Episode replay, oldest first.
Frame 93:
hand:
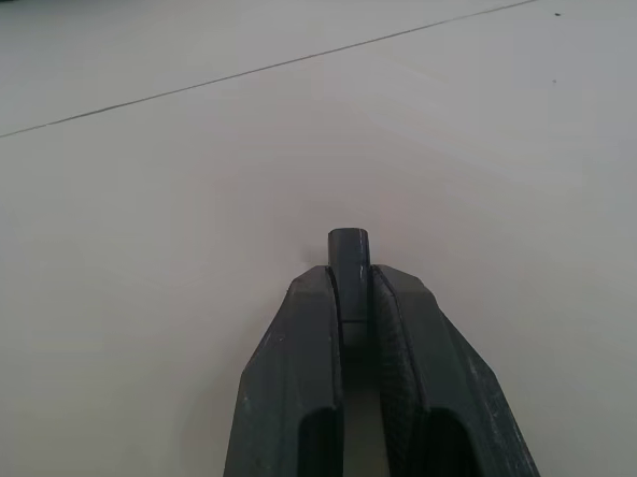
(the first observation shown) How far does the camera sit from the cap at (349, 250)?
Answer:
Roughly 9.6 cm from the viewpoint.
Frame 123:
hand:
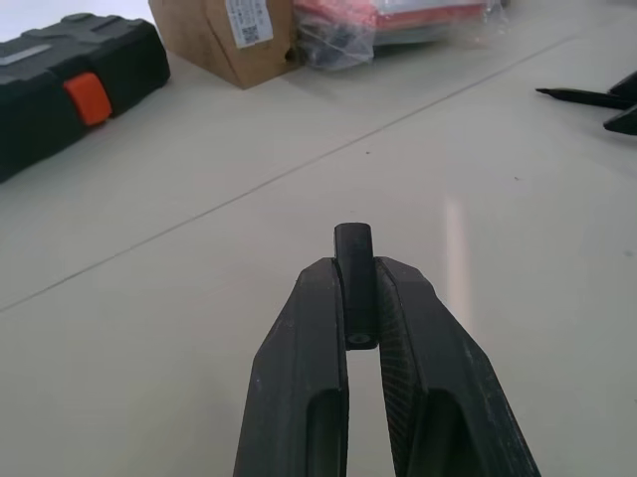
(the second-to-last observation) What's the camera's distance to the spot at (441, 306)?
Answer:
Around 9.4 cm.
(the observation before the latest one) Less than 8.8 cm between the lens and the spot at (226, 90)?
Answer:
no
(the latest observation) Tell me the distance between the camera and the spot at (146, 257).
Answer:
About 24.6 cm from the camera.
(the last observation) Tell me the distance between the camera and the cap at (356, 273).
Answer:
That's 9.2 cm.
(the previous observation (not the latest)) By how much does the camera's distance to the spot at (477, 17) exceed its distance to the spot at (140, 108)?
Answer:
4.6 cm behind.
